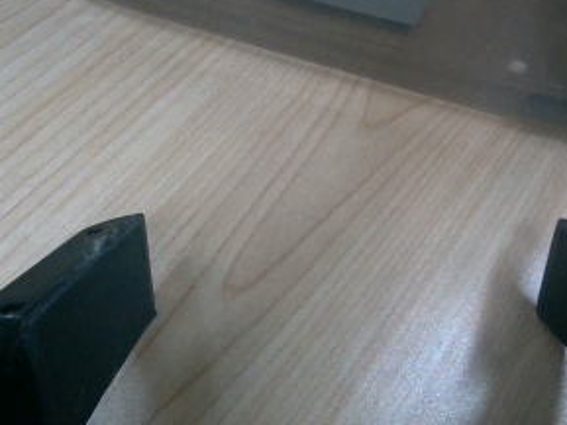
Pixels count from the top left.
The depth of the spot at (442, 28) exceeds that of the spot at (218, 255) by 3.3 cm.
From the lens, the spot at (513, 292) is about 9.7 cm away.
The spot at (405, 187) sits 11.1 cm from the camera.
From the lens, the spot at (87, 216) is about 11.0 cm away.
